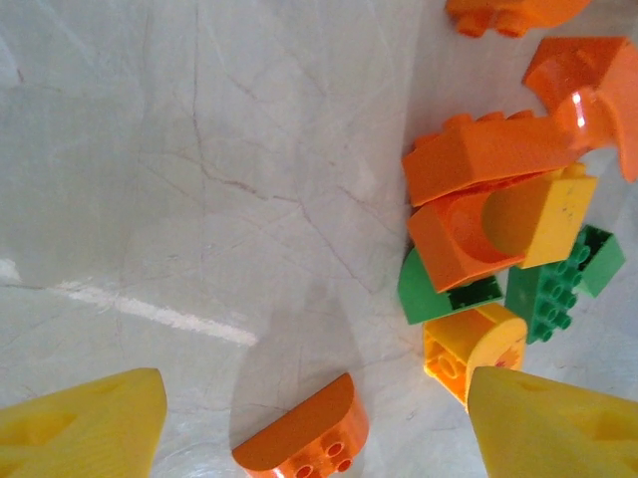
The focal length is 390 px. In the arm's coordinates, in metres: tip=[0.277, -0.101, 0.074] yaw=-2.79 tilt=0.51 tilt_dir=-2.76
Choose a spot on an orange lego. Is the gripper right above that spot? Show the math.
Orange lego: pixel (315, 440)
Going straight down, the gripper lands at: (236, 280)
Error right in the picture ≈ 0.021 m
Error up in the picture ≈ -0.076 m
Picture right, in the arm's axes = (cos(yaw), sin(yaw)) = (cos(-2.79), sin(-2.79)) = (-0.939, -0.344)
Picture up, in the arm's axes = (-sin(yaw), cos(yaw)) = (0.344, -0.939)
Move = error right * picture right + error up * picture up = 0.021 * (-0.939, -0.344) + (-0.076) * (0.344, -0.939) = (-0.046, 0.064) m
Target = tip + move = (0.277, -0.101) + (-0.046, 0.064) = (0.231, -0.037) m
Length of the move = sqrt((-0.046)^2 + 0.064^2) = 0.079 m
Lined up (within 0.02 m)? 0.079 >= 0.02, so no
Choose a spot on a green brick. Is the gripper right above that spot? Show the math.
Green brick: pixel (541, 296)
Going straight down, the gripper lands at: (236, 280)
Error right in the picture ≈ 0.156 m
Error up in the picture ≈ -0.045 m
Picture right, in the arm's axes = (cos(yaw), sin(yaw)) = (cos(-2.79), sin(-2.79)) = (-0.939, -0.344)
Picture up, in the arm's axes = (-sin(yaw), cos(yaw)) = (0.344, -0.939)
Move = error right * picture right + error up * picture up = 0.156 * (-0.939, -0.344) + (-0.045) * (0.344, -0.939) = (-0.162, -0.011) m
Target = tip + move = (0.277, -0.101) + (-0.162, -0.011) = (0.115, -0.112) m
Length of the move = sqrt((-0.162)^2 + (-0.011)^2) = 0.162 m
Lined up (within 0.02 m)? 0.162 >= 0.02, so no
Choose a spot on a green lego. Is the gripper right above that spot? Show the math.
Green lego: pixel (605, 259)
Going straight down, the gripper lands at: (236, 280)
Error right in the picture ≈ 0.218 m
Error up in the picture ≈ -0.039 m (as if seen from straight overhead; perspective puts the point's pixel above the landing spot)
Picture right, in the arm's axes = (cos(yaw), sin(yaw)) = (cos(-2.79), sin(-2.79)) = (-0.939, -0.344)
Picture up, in the arm's axes = (-sin(yaw), cos(yaw)) = (0.344, -0.939)
Move = error right * picture right + error up * picture up = 0.218 * (-0.939, -0.344) + (-0.039) * (0.344, -0.939) = (-0.218, -0.038) m
Target = tip + move = (0.277, -0.101) + (-0.218, -0.038) = (0.059, -0.139) m
Length of the move = sqrt((-0.218)^2 + (-0.038)^2) = 0.221 m
Lined up (within 0.02 m)? 0.221 >= 0.02, so no
